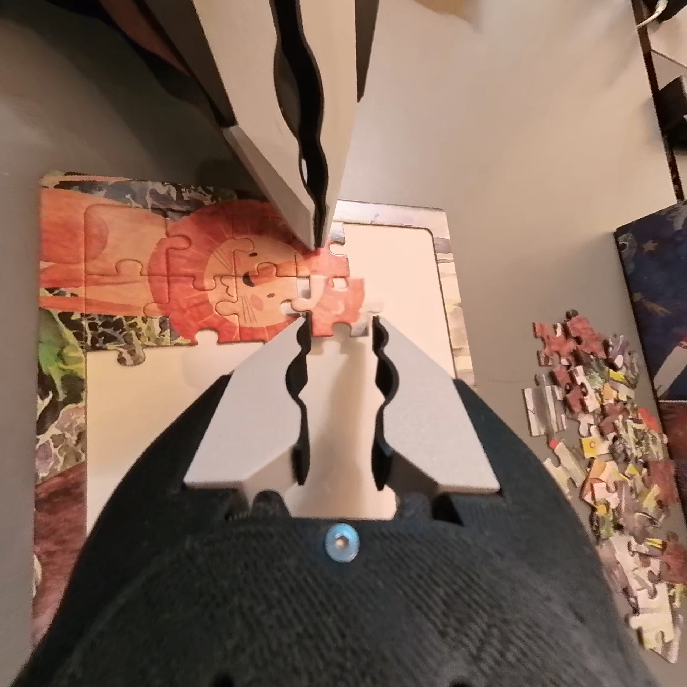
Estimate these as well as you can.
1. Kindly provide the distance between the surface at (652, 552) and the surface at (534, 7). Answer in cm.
About 47.1 cm apart.
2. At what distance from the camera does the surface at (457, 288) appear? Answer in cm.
Its depth is about 19.2 cm.
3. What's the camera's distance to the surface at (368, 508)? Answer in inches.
Roughly 5.9 in from the viewpoint.
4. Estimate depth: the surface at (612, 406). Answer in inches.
Close to 8.3 in.
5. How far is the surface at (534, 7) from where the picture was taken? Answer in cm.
About 27.2 cm.
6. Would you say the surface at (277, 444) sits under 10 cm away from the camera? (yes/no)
Yes
